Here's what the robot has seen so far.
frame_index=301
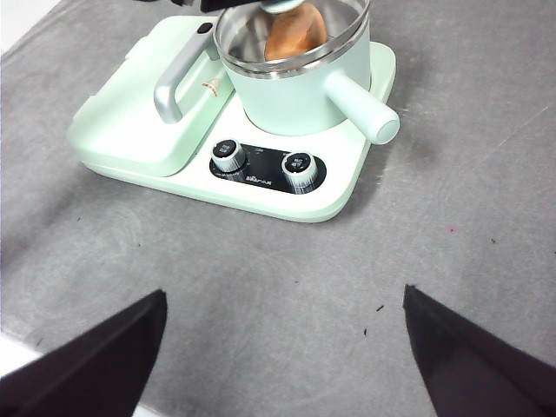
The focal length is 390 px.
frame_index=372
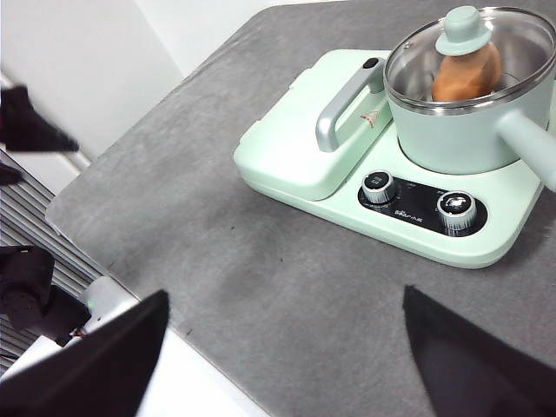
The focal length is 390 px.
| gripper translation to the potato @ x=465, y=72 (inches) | right by 6.8, up by 2.2 and forward by 11.5 |
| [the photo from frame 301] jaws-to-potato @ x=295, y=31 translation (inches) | right by 0.4, up by 3.7 and forward by 12.5 |
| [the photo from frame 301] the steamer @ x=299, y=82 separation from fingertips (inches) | 11.1 |
